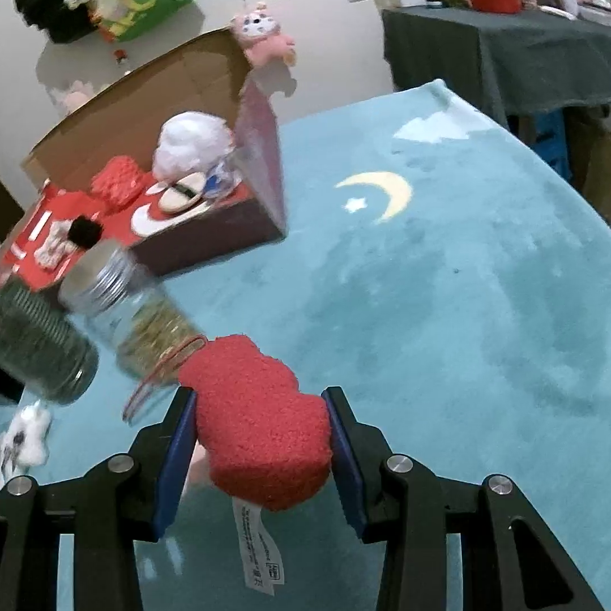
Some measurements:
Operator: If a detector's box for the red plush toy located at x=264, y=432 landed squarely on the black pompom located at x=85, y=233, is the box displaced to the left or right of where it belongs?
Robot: Left
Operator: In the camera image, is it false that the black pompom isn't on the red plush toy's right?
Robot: No
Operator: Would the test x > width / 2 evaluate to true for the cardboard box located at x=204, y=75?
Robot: No
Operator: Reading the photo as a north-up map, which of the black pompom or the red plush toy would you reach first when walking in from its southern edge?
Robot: The red plush toy
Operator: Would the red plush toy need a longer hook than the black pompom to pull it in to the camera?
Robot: No
